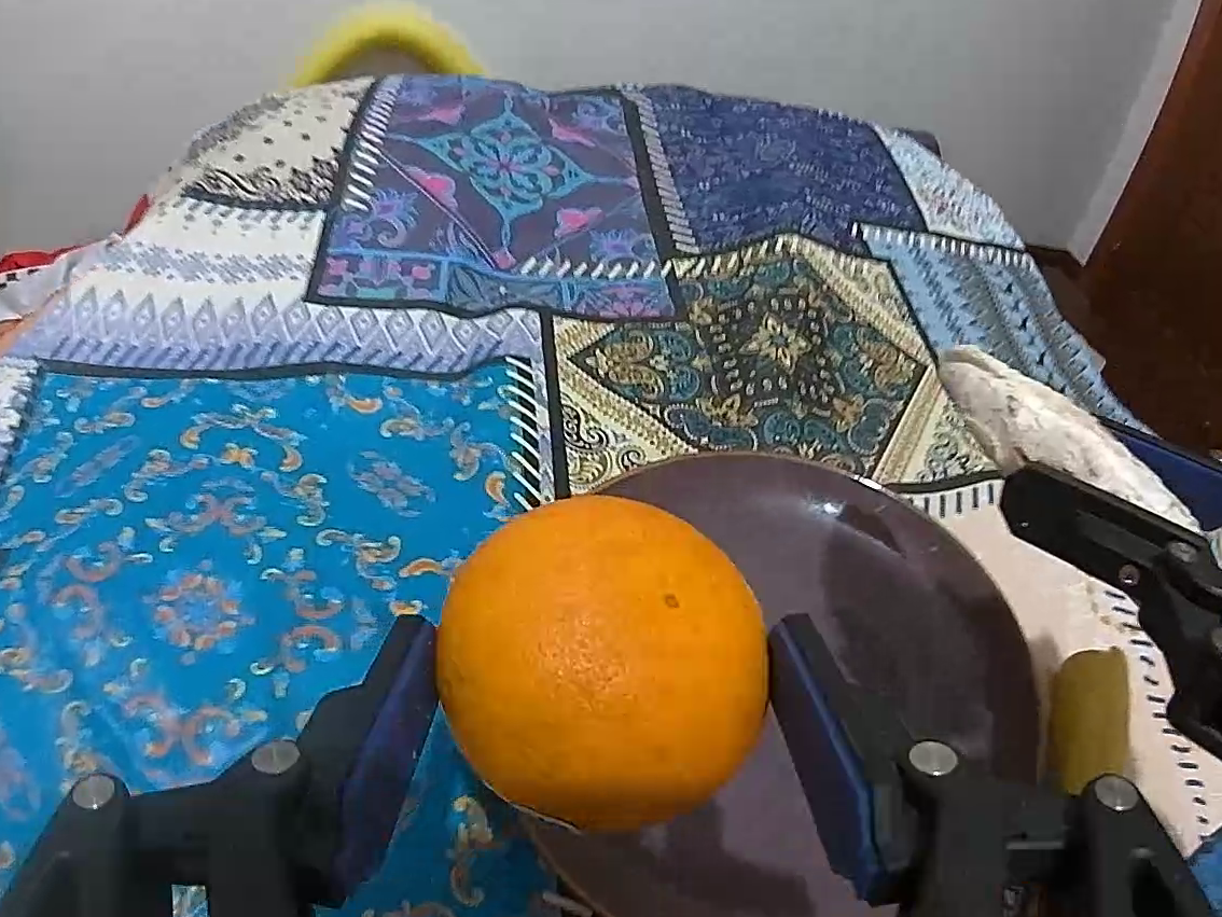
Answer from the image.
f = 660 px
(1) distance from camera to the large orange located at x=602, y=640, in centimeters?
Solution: 9.8 cm.
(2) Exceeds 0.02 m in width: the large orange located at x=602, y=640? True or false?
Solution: True.
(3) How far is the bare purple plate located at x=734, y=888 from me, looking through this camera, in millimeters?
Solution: 156 mm.
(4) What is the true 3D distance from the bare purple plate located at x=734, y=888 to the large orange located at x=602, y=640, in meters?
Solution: 0.116 m.
